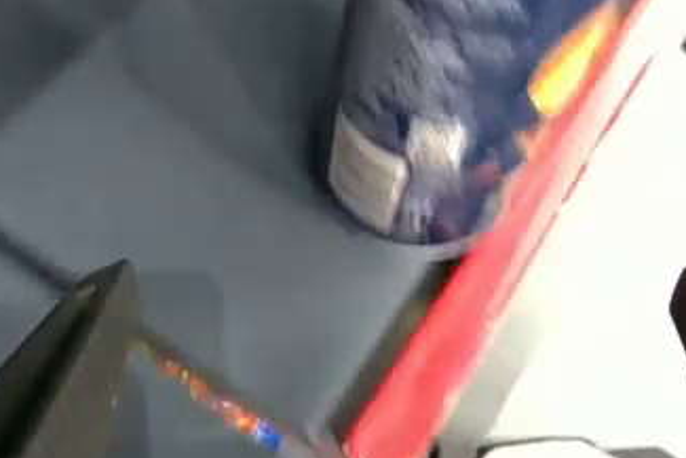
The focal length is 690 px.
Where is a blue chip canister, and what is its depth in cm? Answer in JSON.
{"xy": [482, 13], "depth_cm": 13.8}
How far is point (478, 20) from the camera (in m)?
0.139
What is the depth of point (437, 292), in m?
0.213
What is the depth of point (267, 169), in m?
0.219
